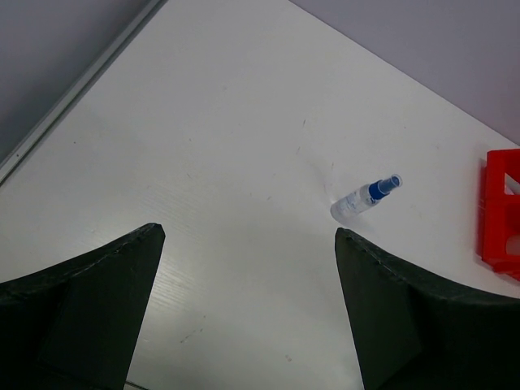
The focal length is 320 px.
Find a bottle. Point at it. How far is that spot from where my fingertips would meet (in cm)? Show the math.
Where the fingertips would meet: pixel (246, 233), depth ≈ 14.9 cm
Bottle: pixel (369, 195), depth ≈ 41.5 cm
Forward = object depth - fingertip depth = 41.5 - 14.9 = 26.6 cm
Right of the fingertips ≈ 14.8 cm
Down from the fingertips ≈ -2.0 cm
Straight-line distance = sqrt(forward^2 + right^2 + down^2) = sqrt(26.6^2 + 14.8^2 + (-2.0)^2) = 30.5 cm
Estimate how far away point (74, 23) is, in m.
0.417
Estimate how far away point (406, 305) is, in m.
0.077
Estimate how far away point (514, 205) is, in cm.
55.8
